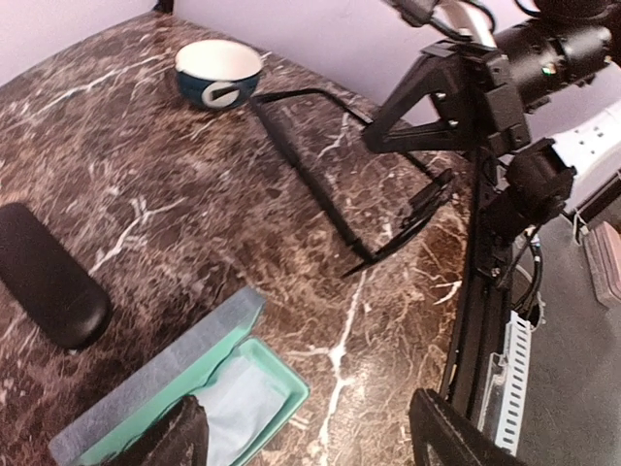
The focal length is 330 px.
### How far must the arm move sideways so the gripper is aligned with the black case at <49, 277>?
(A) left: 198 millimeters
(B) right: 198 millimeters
(A) left: 198 millimeters

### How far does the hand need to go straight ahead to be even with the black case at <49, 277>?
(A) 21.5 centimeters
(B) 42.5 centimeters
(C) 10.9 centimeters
(C) 10.9 centimeters

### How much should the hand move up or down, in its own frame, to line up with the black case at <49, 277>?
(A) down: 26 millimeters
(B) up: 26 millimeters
(A) down: 26 millimeters

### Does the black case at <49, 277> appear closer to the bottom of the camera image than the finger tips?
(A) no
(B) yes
(A) no

